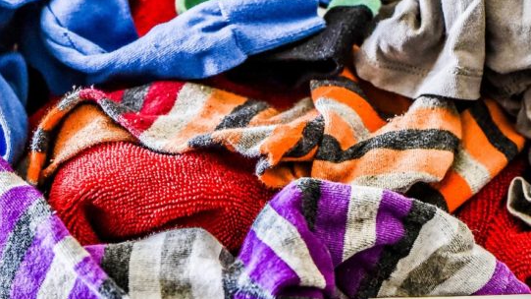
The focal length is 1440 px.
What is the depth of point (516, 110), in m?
0.898
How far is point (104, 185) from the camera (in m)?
0.820
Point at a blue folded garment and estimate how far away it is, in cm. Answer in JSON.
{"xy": [103, 39], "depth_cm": 96.8}
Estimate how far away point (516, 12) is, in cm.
87.6
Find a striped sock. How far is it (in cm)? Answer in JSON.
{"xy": [294, 134], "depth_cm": 84.9}
